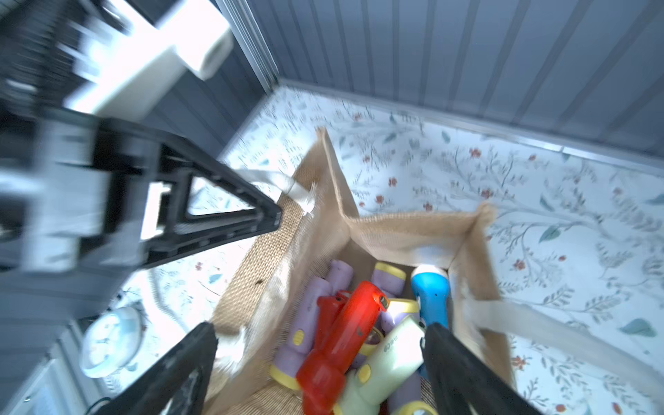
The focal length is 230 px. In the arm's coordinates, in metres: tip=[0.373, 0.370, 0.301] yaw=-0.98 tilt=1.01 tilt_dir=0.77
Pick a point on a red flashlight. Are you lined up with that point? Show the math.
Red flashlight: at (344, 333)
Going straight down, the gripper lands at: (370, 343)
Error right in the picture: about -0.020 m
Error up in the picture: about 0.008 m
Picture right, in the arm's axes = (cos(yaw), sin(yaw)) = (cos(-0.98), sin(-0.98)) = (0.557, -0.830)
Picture up, in the arm's axes = (-sin(yaw), cos(yaw)) = (0.830, 0.557)
Move = error right * picture right + error up * picture up = -0.020 * (0.557, -0.830) + 0.008 * (0.830, 0.557) = (-0.005, 0.021) m
Target = tip + move = (0.373, 0.370) + (-0.005, 0.021) = (0.368, 0.391) m
Distance to move = sqrt((-0.005)^2 + 0.021^2) = 0.022 m
Lined up (within 0.02 m)? 0.022 >= 0.02, so no
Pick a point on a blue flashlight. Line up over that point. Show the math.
Blue flashlight: at (431, 295)
Going straight down, the gripper lands at: (370, 343)
Error right in the picture: about 0.074 m
Error up in the picture: about 0.048 m
Picture right, in the arm's axes = (cos(yaw), sin(yaw)) = (cos(-0.98), sin(-0.98)) = (0.557, -0.830)
Picture up, in the arm's axes = (-sin(yaw), cos(yaw)) = (0.830, 0.557)
Move = error right * picture right + error up * picture up = 0.074 * (0.557, -0.830) + 0.048 * (0.830, 0.557) = (0.081, -0.035) m
Target = tip + move = (0.373, 0.370) + (0.081, -0.035) = (0.454, 0.335) m
Distance to move = sqrt(0.081^2 + (-0.035)^2) = 0.088 m
Already lined up (within 0.02 m)? 0.088 >= 0.02, so no
